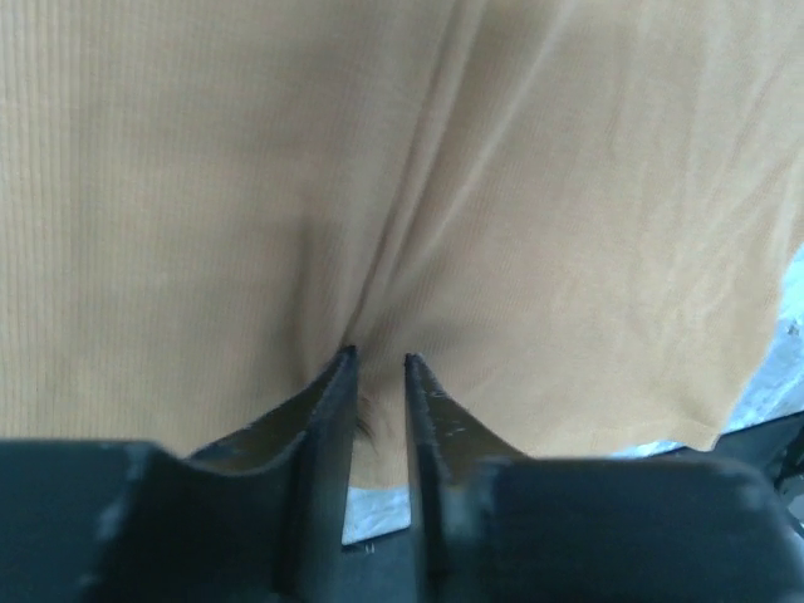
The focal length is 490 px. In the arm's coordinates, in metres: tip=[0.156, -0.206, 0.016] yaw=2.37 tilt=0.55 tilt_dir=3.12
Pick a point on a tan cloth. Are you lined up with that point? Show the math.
Tan cloth: pixel (543, 197)
Spot straight below the gripper: (369, 346)
Offset right in the picture ≈ 0.058 m
Offset up in the picture ≈ 0.042 m
Picture right, in the arm's axes = (cos(yaw), sin(yaw)) = (cos(2.37), sin(2.37)) = (-0.717, 0.697)
Picture up, in the arm's axes = (-sin(yaw), cos(yaw)) = (-0.697, -0.717)
Move = offset right × picture right + offset up × picture up = 0.058 × (-0.717, 0.697) + 0.042 × (-0.697, -0.717) = (-0.071, 0.010) m
Target = tip + move = (0.156, -0.206) + (-0.071, 0.010) = (0.085, -0.196) m
Length of the move = √((-0.071)² + 0.010²) = 0.072 m
Lined up (within 0.02 m)? 0.072 ≥ 0.02, so no
